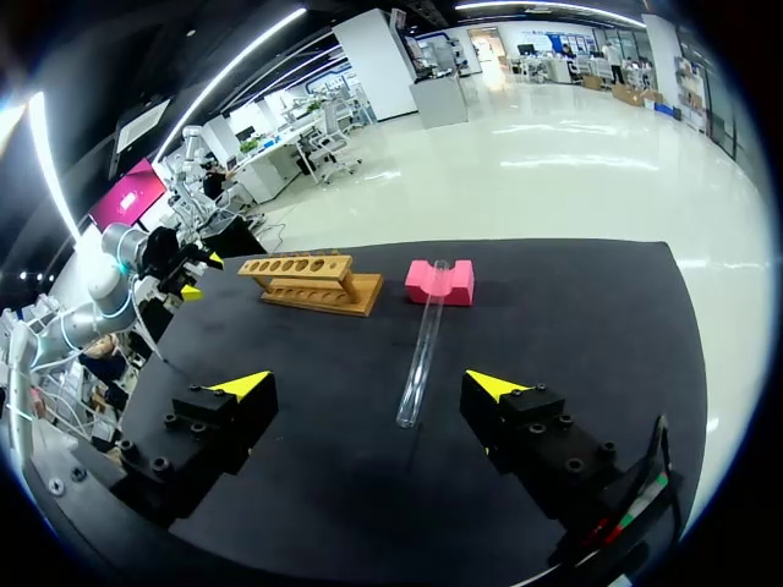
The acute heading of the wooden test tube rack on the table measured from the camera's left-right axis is 15°.
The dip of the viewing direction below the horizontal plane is 46°.
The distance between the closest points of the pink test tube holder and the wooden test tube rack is 5 cm.
